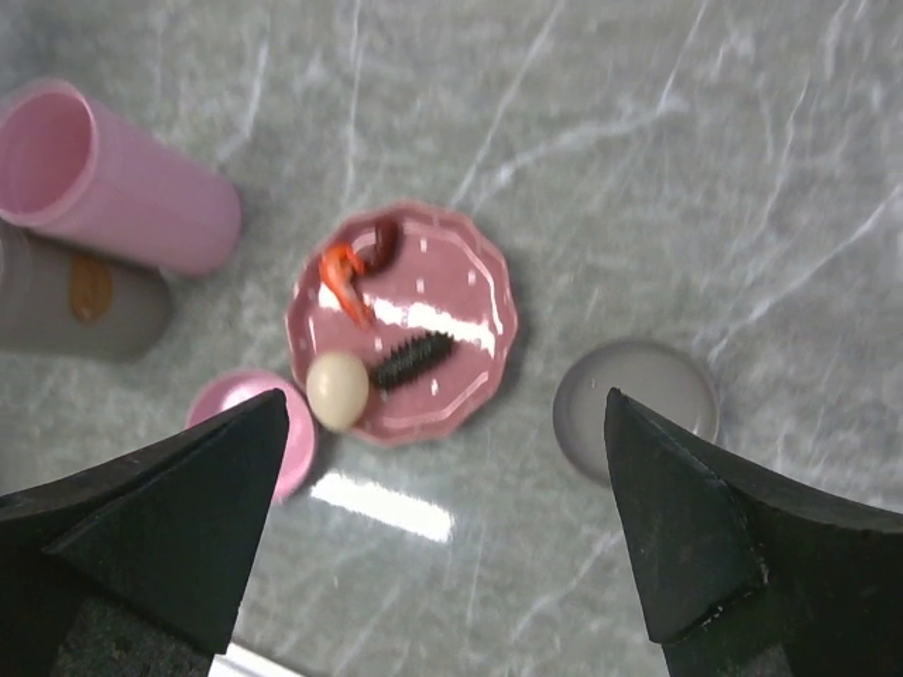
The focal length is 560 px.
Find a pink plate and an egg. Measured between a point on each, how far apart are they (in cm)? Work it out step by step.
Pink plate: at (446, 282), depth ≈ 45.1 cm
Egg: at (336, 374), depth ≈ 42.4 cm
Offset across the image ≈ 11.0 cm
Depth offset = 45.1 − 42.4 = 2.7 cm
Distance = √(offset across the image² + depth offset²) = √(11.0² + 2.7²) = 11.3 cm
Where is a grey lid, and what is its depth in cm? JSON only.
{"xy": [656, 374], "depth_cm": 39.4}
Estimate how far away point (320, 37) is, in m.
0.53
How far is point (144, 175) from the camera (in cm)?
41.5
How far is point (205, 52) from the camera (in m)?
0.56
